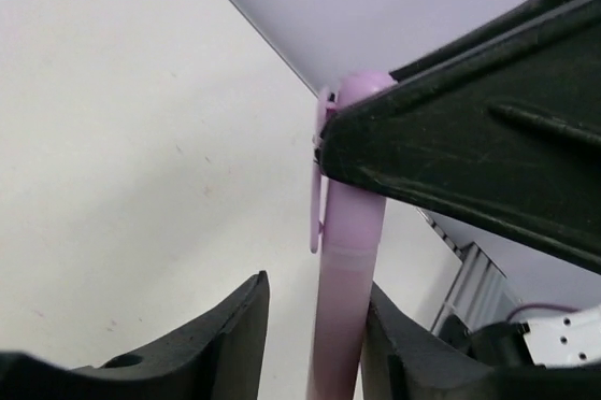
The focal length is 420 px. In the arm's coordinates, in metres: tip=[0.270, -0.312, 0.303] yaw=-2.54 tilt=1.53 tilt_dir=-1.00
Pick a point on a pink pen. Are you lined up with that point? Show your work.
Pink pen: pixel (354, 214)
Where the gripper would land, going straight down: (312, 286)
Error right in the picture ≈ -0.020 m (as if seen from straight overhead; perspective puts the point's pixel right of the landing spot)
Error up in the picture ≈ -0.012 m (as if seen from straight overhead; perspective puts the point's pixel above the landing spot)
Picture right, in the arm's axes = (cos(yaw), sin(yaw)) = (cos(-2.54), sin(-2.54)) = (-0.824, -0.566)
Picture up, in the arm's axes = (-sin(yaw), cos(yaw)) = (0.566, -0.824)
Move = error right · picture right + error up · picture up = -0.020 · (-0.824, -0.566) + (-0.012) · (0.566, -0.824) = (0.010, 0.021) m
Goal = tip + move = (0.270, -0.312) + (0.010, 0.021) = (0.280, -0.291) m
Distance to move = √(0.010² + 0.021²) = 0.023 m
Lined up (within 0.02 m)? 0.023 ≥ 0.02, so no
